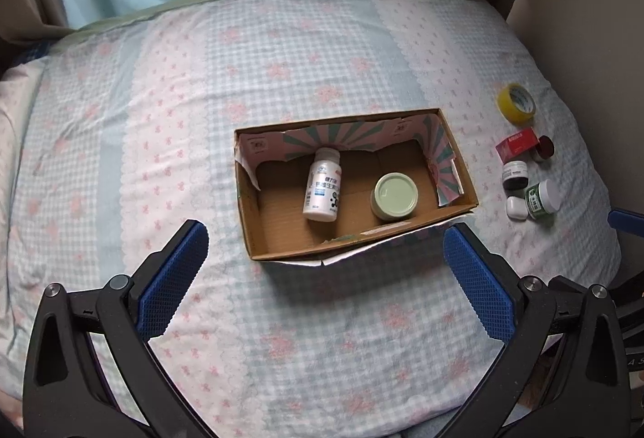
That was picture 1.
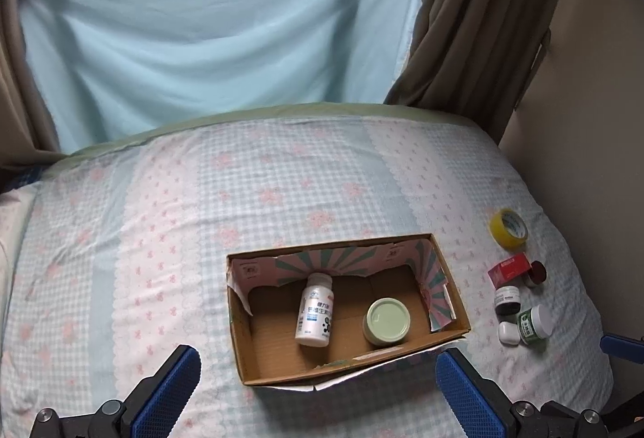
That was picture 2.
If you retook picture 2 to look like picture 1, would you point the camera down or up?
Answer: down
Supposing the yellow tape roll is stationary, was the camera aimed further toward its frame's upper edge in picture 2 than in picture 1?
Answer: yes
